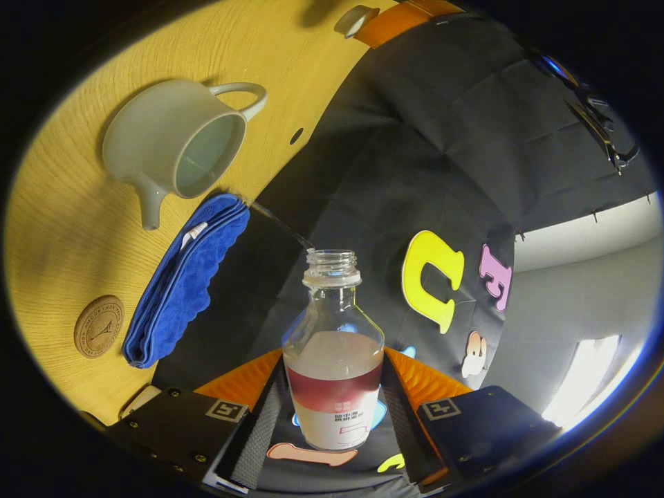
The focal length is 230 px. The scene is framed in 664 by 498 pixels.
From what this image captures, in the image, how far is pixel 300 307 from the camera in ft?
1.604

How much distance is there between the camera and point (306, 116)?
1.514 feet

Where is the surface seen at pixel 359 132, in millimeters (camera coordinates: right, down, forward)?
(88, -426, 623)

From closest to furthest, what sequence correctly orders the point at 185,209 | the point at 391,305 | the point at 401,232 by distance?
the point at 185,209 → the point at 391,305 → the point at 401,232

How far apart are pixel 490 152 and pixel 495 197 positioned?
0.254 meters

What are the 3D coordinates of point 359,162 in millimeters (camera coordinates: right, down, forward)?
(85, -308, 644)

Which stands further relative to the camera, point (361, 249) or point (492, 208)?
point (492, 208)

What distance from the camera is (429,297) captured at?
63.1 centimetres

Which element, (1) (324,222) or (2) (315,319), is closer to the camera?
(2) (315,319)

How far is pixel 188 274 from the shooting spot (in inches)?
10.71

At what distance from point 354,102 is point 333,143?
205 mm

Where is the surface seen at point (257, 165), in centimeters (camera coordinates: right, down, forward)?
(-14.8, -18.9, 39.9)

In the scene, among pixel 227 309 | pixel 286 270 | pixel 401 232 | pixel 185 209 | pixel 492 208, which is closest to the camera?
pixel 185 209

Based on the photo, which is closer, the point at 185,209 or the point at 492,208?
the point at 185,209

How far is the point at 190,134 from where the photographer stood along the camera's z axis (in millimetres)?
73

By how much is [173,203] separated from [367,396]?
0.865 feet

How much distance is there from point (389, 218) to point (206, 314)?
1.917 ft

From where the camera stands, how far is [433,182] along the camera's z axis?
72.3 cm

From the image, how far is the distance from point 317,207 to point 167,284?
1.470ft

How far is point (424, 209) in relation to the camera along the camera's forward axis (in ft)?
2.354

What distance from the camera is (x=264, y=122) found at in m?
0.285

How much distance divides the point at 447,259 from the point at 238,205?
0.688m

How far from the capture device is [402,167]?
681 mm
